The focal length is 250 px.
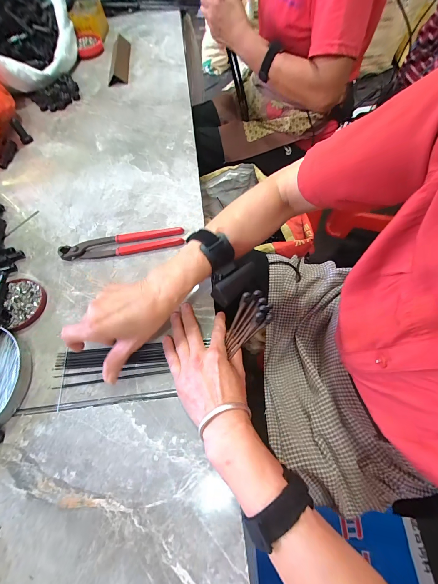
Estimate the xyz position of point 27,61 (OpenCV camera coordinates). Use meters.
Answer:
(-0.440, -0.528, 0.574)

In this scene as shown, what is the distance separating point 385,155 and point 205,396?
29.1cm

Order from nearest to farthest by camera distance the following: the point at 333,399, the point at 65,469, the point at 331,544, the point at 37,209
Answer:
the point at 331,544, the point at 65,469, the point at 333,399, the point at 37,209

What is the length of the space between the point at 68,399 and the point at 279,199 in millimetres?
373

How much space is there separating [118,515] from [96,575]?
49mm

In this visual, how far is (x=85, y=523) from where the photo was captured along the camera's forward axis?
0.269 m

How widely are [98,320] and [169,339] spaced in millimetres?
95

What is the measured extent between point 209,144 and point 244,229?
60.9 centimetres

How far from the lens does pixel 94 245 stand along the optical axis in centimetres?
41.3

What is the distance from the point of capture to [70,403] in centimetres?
32.2

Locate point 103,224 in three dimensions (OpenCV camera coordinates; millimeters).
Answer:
(-206, -120, 445)

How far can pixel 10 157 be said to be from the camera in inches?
20.82

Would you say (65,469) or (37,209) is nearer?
(65,469)

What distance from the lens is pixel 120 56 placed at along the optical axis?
63.7 cm

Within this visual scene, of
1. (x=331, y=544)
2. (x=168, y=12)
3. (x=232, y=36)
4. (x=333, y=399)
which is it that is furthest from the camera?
(x=168, y=12)

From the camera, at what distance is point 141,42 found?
711 millimetres

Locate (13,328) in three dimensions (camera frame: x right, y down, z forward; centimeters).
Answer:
(-29.2, 5.1, 35.5)

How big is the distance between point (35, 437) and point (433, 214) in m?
0.470

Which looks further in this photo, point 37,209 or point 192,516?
point 37,209

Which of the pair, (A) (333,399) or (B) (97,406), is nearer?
(B) (97,406)

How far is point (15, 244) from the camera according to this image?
0.436 m

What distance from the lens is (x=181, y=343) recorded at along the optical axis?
1.062 ft

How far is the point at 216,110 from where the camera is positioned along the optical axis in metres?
0.852
